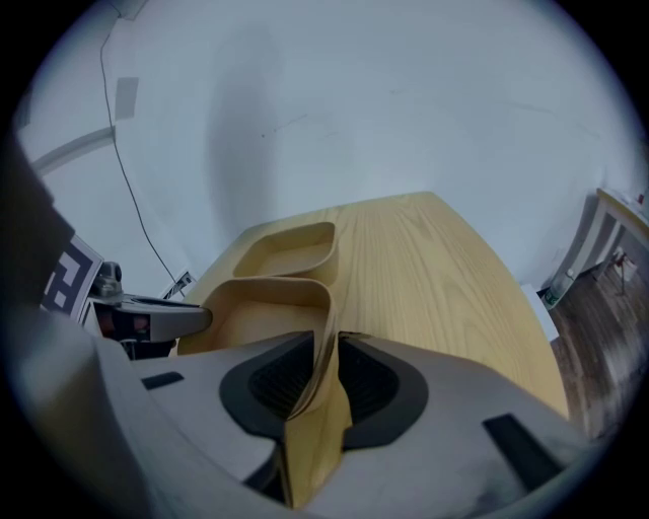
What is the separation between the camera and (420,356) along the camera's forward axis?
62 mm

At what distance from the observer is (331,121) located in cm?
27.9

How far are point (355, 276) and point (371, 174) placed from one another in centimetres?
28.0

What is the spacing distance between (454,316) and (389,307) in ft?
0.217

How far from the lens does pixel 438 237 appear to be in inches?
7.98

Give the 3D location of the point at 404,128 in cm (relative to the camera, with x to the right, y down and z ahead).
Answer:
(17.4, -28.7, 25.8)

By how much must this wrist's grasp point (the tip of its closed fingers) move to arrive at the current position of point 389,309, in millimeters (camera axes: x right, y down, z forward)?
(73, 1, 40)

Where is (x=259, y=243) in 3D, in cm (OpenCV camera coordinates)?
(-12.8, -2.6, 27.9)

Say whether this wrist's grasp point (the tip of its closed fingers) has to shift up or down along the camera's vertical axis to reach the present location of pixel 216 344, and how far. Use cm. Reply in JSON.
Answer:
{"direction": "down", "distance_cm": 5.7}

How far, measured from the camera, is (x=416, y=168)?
1.009 feet

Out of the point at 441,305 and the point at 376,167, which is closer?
the point at 441,305

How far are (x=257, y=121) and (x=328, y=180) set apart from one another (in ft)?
0.814

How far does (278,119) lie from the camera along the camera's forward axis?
288 mm

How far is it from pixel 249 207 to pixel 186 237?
0.452 metres

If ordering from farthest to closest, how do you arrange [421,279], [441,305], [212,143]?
[212,143] → [421,279] → [441,305]

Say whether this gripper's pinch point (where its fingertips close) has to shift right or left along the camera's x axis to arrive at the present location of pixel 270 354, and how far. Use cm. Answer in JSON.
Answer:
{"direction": "left", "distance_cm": 2.2}

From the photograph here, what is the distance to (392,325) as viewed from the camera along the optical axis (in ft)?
0.436

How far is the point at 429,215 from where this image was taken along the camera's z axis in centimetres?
25.4

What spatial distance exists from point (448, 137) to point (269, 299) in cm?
48.0

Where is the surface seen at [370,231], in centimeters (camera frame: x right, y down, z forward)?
(8.1, -4.6, 26.7)

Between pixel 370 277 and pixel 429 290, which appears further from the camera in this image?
pixel 370 277

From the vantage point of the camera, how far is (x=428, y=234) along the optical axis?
0.706ft

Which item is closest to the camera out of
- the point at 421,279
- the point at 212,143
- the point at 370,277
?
the point at 421,279

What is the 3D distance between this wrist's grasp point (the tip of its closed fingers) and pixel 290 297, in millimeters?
56

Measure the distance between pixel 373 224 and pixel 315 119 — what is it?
0.918ft

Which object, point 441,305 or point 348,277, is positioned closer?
point 441,305

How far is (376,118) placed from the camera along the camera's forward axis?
25.7 centimetres
